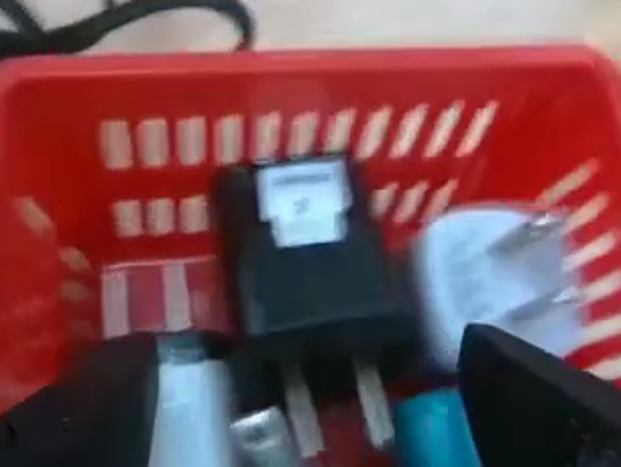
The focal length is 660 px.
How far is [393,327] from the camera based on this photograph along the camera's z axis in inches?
4.53

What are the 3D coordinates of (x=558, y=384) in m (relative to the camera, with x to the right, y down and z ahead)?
(0.031, 0.019, 0.084)

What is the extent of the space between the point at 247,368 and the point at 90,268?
0.157ft

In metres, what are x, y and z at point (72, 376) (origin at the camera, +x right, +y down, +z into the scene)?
(-0.031, 0.018, 0.083)

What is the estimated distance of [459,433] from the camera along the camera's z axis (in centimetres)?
11.5

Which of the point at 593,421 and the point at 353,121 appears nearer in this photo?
the point at 593,421

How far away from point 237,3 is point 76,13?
0.227 ft

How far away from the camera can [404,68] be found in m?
0.115

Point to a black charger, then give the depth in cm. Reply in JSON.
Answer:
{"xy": [310, 262], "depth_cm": 11.5}

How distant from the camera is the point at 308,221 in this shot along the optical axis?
0.118 metres

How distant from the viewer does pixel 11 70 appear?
0.101 metres

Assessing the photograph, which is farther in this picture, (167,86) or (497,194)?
(497,194)

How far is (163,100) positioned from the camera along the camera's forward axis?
111mm

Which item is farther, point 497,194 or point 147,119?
point 497,194

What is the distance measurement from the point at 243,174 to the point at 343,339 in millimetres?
35

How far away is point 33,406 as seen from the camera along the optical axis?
7.4 cm

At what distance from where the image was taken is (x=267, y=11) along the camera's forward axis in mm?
187

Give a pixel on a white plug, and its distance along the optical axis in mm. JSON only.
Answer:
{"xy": [485, 280], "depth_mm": 120}

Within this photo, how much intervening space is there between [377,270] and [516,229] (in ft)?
0.091
